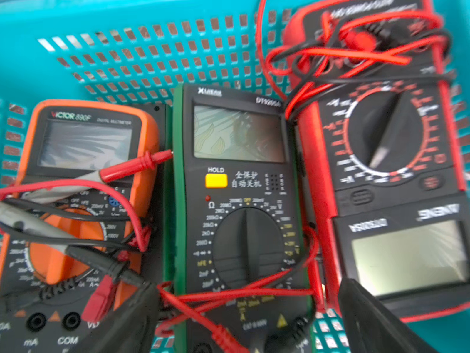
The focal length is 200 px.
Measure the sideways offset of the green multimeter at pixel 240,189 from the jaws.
6mm left
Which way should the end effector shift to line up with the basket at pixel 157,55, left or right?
left
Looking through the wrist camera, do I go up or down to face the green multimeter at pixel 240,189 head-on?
up
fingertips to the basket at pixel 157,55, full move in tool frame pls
76mm left; 97mm up; 125mm forward
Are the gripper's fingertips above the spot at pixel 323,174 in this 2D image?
no
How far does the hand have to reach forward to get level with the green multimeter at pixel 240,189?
42mm
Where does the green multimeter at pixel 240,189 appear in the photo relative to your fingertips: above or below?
above
